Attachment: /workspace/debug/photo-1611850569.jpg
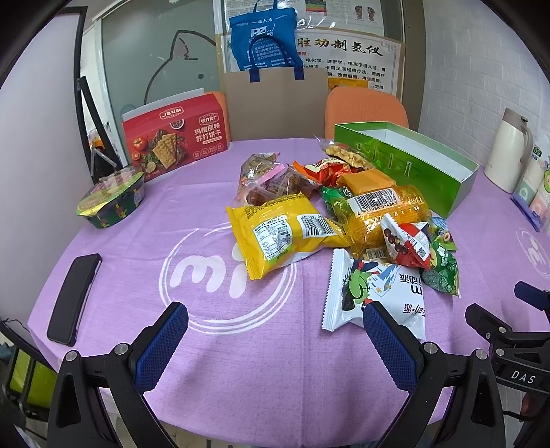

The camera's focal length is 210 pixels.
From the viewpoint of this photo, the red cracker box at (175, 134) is 14.8 in away.
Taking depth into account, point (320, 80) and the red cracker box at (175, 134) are 24.7 in apart.
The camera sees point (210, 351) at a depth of 5.9 in.
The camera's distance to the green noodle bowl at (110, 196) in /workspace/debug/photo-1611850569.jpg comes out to 10.4 in.
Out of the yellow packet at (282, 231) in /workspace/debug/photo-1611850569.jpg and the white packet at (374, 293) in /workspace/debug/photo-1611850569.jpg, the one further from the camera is the yellow packet.
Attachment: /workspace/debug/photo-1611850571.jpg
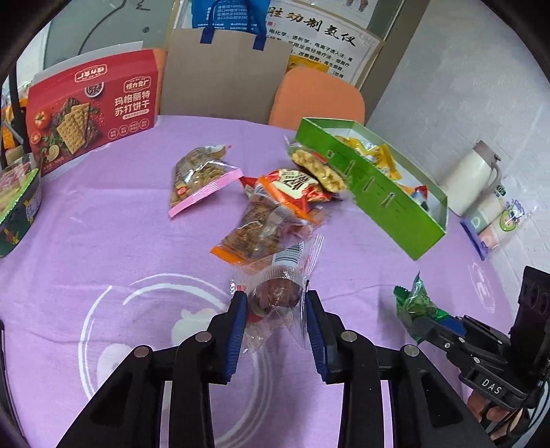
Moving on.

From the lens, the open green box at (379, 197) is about 10.5 in away.
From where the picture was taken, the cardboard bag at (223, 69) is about 19.9 in away.
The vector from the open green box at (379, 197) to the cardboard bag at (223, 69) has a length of 24.9 in.
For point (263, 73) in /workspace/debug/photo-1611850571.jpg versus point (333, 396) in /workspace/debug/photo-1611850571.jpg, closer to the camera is point (333, 396) in /workspace/debug/photo-1611850571.jpg.
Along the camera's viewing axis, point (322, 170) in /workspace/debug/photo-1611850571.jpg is 9.0 in out.
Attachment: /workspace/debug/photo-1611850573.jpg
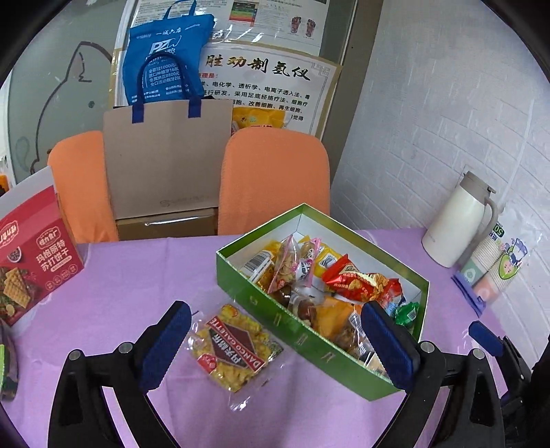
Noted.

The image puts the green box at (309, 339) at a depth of 8.1 in.
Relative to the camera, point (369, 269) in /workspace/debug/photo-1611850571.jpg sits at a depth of 8.9 in.
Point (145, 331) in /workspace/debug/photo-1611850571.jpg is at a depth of 4.8 in.
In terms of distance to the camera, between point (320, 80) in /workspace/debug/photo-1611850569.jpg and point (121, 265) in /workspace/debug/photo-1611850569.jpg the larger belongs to point (320, 80) in /workspace/debug/photo-1611850569.jpg.
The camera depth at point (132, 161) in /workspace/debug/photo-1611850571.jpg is 8.8 in.
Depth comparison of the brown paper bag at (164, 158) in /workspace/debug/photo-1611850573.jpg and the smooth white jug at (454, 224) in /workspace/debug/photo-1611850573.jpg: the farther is the brown paper bag.
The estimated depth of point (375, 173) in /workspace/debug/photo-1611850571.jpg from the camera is 10.0 in.
